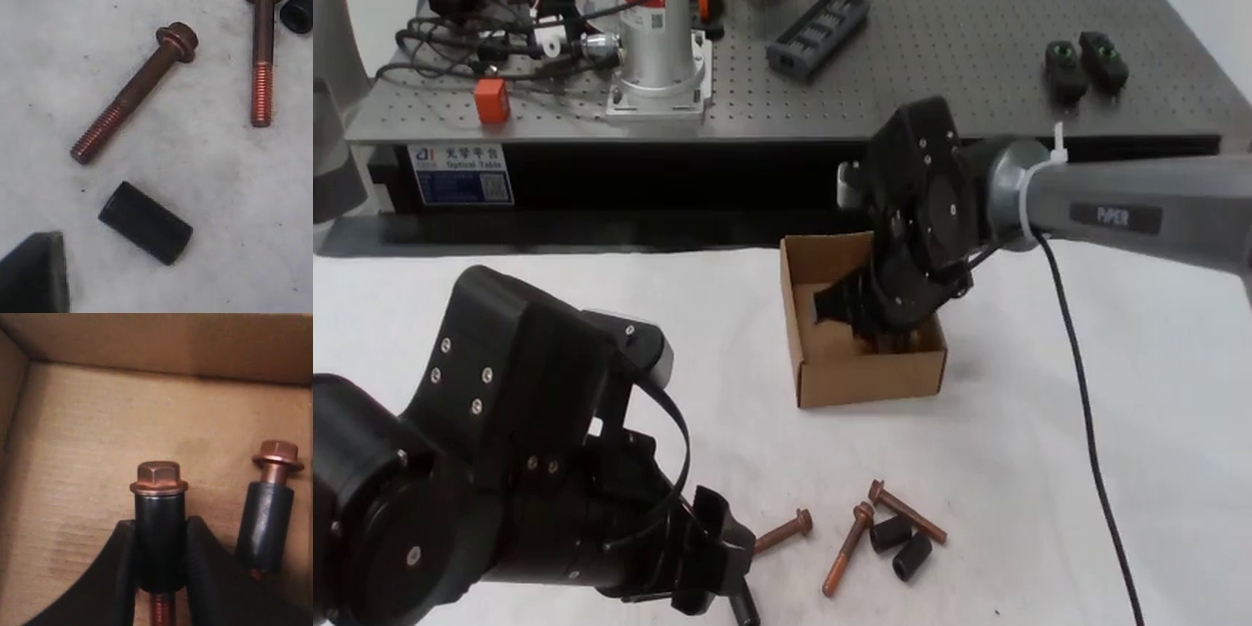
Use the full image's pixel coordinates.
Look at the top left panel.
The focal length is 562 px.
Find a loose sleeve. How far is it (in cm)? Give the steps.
Pixel: (146, 222)
Edge pixels: (110, 198), (183, 249)
Apparent size = √((183 - 110)² + (249 - 198)²) = 89 px
Physical size ≈ 3.3 cm
Distance = focal length × physical size / apparent size = 562 × 3.3 / 89 = 20.8 cm
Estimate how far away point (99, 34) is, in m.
0.24
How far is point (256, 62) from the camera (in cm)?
25.4
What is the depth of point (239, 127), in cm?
25.0
